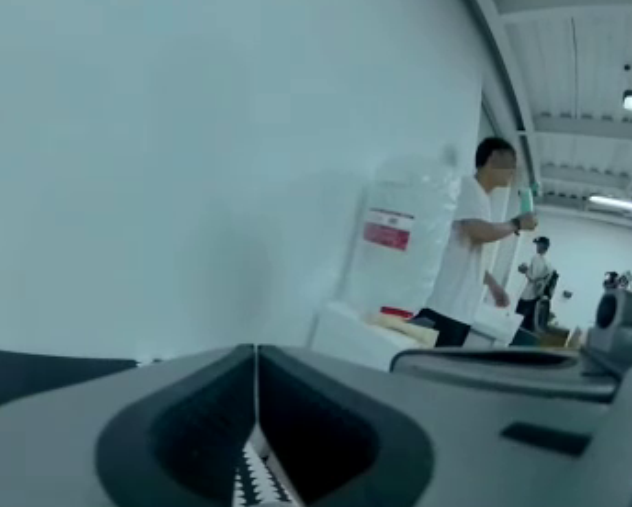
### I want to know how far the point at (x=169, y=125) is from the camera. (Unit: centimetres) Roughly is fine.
47

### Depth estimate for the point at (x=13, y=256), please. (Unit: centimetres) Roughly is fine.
33

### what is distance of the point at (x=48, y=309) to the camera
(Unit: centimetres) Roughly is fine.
40

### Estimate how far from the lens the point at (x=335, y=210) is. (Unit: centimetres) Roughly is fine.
88

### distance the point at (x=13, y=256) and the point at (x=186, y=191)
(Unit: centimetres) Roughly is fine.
38

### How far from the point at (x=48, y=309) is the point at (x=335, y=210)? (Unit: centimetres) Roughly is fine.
80

